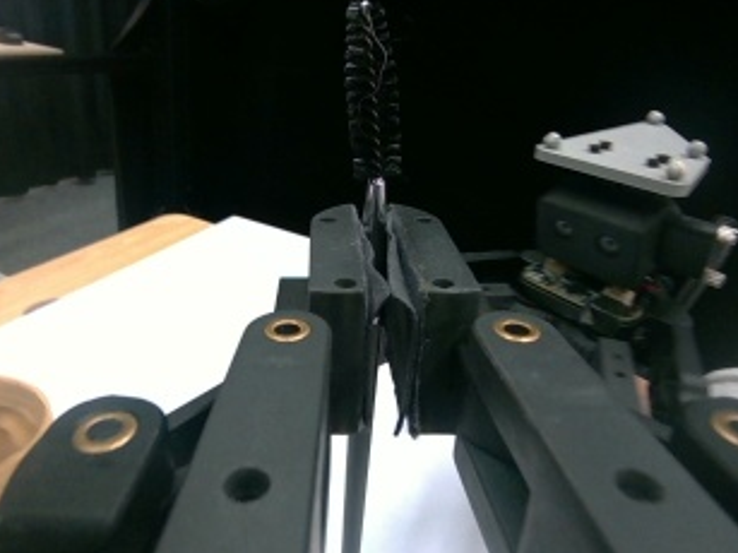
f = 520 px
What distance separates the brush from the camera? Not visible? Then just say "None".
4.3 in
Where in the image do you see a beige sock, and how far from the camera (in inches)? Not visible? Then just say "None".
None
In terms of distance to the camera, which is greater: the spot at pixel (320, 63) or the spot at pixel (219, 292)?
the spot at pixel (320, 63)
